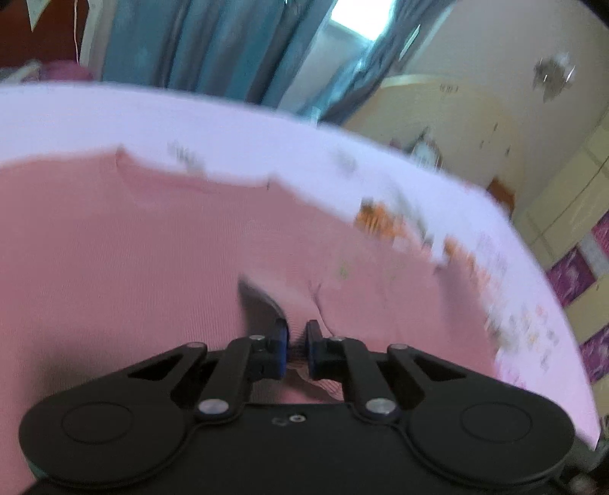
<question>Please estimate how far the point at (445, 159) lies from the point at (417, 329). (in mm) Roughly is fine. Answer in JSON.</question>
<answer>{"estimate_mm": 1588}</answer>
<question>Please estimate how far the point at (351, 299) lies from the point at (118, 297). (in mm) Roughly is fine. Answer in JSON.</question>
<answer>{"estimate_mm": 185}</answer>
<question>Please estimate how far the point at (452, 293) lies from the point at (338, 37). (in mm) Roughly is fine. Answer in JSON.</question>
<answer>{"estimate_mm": 1236}</answer>
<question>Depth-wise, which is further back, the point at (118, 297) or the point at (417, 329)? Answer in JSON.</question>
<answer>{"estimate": "point at (417, 329)"}</answer>
